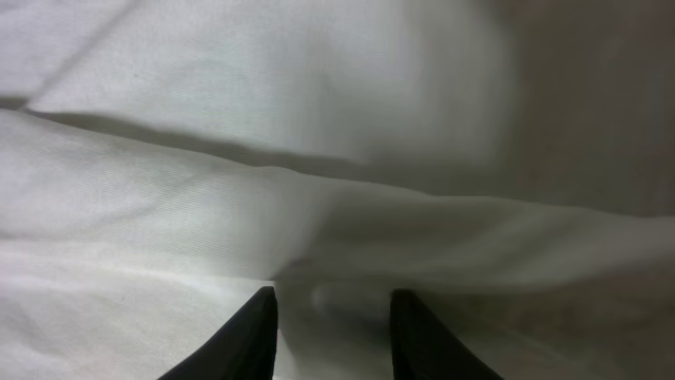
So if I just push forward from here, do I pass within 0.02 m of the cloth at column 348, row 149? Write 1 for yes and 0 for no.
0
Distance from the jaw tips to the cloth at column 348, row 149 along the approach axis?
0.02 m.
